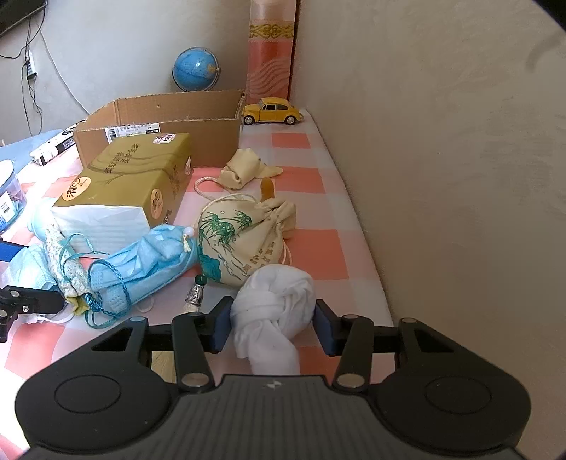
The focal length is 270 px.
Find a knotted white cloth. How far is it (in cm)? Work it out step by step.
Pixel: (276, 301)
Edges: (230, 310), (305, 327)
Span in pixels = √((305 − 230)² + (327 − 310)²) = 77 px
Actual span ≈ 3.9 cm
Distance from the camera = focal length × actual span / span in pixels = 270 × 3.9 / 77 = 13.7 cm
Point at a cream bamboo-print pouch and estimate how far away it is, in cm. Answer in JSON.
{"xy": [233, 241], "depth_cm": 17.4}
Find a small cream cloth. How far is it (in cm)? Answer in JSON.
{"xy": [244, 170], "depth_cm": 26.3}
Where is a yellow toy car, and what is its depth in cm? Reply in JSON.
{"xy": [272, 111], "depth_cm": 42.0}
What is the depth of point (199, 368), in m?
0.061
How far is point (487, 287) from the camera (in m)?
0.096
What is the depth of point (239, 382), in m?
0.056
